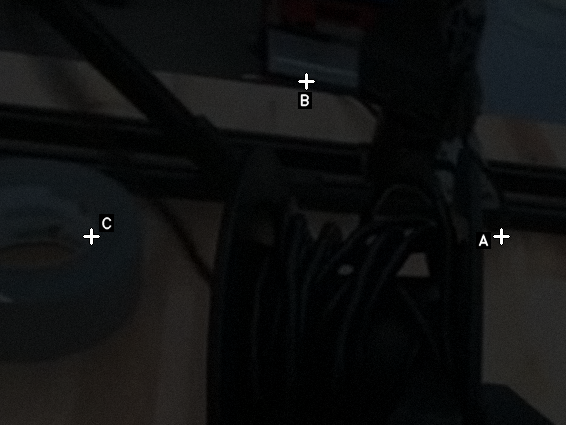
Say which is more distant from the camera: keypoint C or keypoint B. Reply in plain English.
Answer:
My answer is keypoint B.
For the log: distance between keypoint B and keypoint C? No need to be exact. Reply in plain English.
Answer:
Looks like 1655 mm.
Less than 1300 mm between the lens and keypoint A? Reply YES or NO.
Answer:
YES
